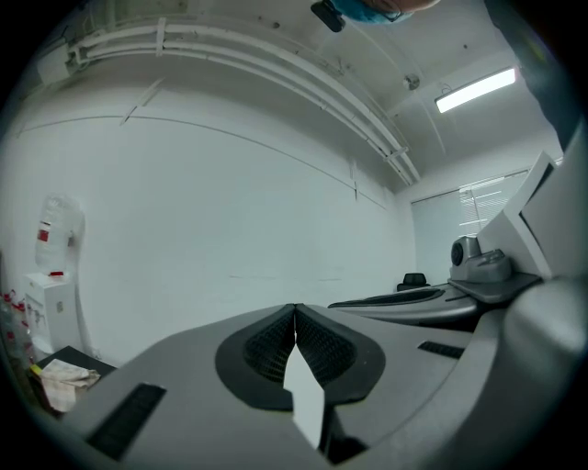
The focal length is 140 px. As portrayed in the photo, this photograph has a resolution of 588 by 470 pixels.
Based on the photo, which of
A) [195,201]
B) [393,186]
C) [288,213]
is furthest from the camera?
[393,186]

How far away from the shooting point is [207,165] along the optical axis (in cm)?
82.5

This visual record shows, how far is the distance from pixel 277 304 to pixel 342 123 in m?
2.72

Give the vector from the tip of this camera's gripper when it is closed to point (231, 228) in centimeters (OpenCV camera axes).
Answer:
(-40.9, -10.7, 75.8)

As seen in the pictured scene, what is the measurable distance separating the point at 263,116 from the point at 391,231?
2429 millimetres

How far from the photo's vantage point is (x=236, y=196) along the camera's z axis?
90.8 centimetres

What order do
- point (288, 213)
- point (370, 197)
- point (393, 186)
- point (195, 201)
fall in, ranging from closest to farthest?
point (195, 201)
point (288, 213)
point (370, 197)
point (393, 186)

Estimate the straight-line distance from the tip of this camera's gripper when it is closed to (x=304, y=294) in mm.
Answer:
1039

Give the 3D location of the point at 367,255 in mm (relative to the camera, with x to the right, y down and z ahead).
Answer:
(894, 236, 1551)

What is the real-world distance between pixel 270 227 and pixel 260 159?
0.58 meters

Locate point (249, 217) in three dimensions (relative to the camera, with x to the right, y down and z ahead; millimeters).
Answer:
(-303, -134, 937)

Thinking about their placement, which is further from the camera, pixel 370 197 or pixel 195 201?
pixel 370 197

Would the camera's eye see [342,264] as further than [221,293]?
Yes

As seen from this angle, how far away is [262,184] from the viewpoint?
101.7 centimetres

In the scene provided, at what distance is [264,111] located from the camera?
3.717ft

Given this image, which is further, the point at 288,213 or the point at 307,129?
the point at 307,129

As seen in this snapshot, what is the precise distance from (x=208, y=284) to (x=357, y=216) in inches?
63.93

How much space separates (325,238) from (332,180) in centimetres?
67.1

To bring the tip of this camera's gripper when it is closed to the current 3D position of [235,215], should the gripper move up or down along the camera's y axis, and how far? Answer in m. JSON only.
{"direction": "up", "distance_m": 0.195}

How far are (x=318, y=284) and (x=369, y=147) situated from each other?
2711 mm

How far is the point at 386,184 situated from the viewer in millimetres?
2256

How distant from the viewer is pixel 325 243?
1243mm

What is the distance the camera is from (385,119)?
5.222 feet

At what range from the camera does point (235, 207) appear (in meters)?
0.90

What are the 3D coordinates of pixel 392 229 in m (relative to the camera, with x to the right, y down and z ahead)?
(1.700, -0.107, 2.068)

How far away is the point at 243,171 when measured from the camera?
0.95 metres

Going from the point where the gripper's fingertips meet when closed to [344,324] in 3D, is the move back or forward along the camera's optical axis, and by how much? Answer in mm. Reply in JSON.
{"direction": "back", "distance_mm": 37}
